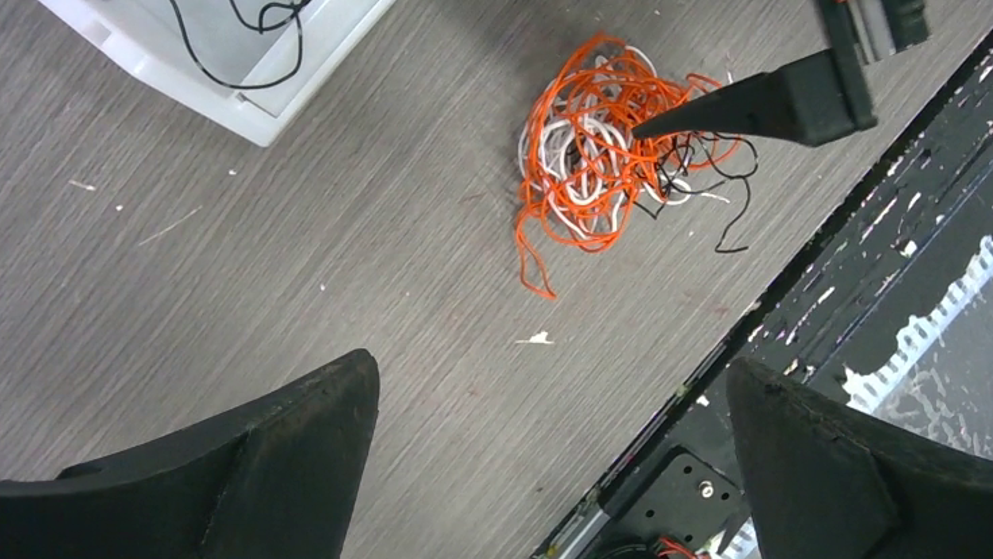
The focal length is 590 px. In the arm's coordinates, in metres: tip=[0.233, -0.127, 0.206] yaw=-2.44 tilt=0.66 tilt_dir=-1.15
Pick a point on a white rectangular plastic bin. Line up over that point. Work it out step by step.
White rectangular plastic bin: pixel (120, 16)
Spot straight below the gripper: (481, 241)
Gap right in the image: about -0.134 m
Gap up in the image: about 0.099 m
Image right, in the arm's axes = (cos(yaw), sin(yaw)) = (cos(-2.44), sin(-2.44)) = (-0.764, -0.645)
Image up, in the arm's axes = (-sin(yaw), cos(yaw)) = (0.645, -0.764)
Move = gap right * image right + gap up * image up = -0.134 * (-0.764, -0.645) + 0.099 * (0.645, -0.764) = (0.166, 0.011) m
Target = tip + move = (0.233, -0.127) + (0.166, 0.011) = (0.399, -0.116) m
Distance to move = sqrt(0.166^2 + 0.011^2) = 0.166 m
Lined up to begin with (within 0.02 m)? 0.166 >= 0.02, so no
